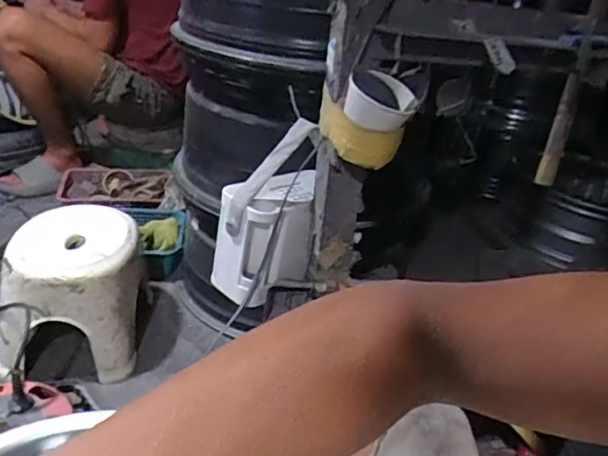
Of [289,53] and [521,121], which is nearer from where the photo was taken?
[289,53]

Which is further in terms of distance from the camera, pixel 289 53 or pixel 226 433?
pixel 289 53

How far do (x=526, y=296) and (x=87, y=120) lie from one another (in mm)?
1726

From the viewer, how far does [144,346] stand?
3.790ft

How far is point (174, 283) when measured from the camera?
127.0cm

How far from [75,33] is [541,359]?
4.771 ft

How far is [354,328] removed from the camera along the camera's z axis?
0.26 m

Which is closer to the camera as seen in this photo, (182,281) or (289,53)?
(289,53)

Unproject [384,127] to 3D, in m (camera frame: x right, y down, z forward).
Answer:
(0.089, -0.110, 0.610)

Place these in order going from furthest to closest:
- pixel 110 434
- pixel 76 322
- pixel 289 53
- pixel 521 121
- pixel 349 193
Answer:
pixel 521 121
pixel 76 322
pixel 289 53
pixel 349 193
pixel 110 434

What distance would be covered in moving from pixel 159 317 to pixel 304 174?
539 millimetres

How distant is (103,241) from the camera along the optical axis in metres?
1.01

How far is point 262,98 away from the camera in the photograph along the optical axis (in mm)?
918

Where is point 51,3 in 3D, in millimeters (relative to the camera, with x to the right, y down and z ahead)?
(-706, -626, 1552)

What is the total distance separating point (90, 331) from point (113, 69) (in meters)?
0.77

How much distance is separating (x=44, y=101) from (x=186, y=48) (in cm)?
72.5

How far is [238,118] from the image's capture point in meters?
0.94

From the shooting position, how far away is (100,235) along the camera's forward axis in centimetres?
103.0

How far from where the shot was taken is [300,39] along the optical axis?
2.730ft

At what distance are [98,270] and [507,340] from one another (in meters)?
0.82

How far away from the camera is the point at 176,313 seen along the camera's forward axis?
1206mm

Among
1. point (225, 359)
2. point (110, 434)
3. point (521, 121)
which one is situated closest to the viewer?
point (110, 434)

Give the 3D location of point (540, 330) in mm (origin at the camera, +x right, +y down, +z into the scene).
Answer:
(106, 46, 251)
